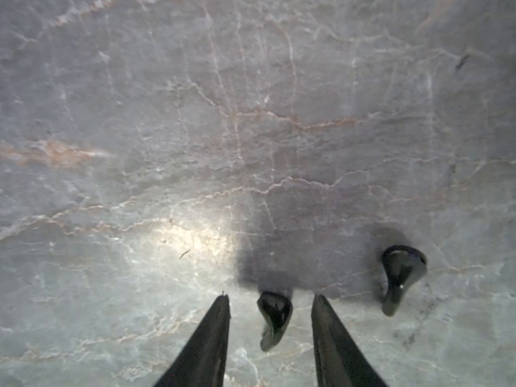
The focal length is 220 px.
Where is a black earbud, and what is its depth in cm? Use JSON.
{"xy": [274, 316], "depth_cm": 10.3}
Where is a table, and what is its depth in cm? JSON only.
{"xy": [120, 127], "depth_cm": 9.4}
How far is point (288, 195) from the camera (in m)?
0.095
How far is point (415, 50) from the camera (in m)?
0.079
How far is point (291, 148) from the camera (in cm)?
9.0
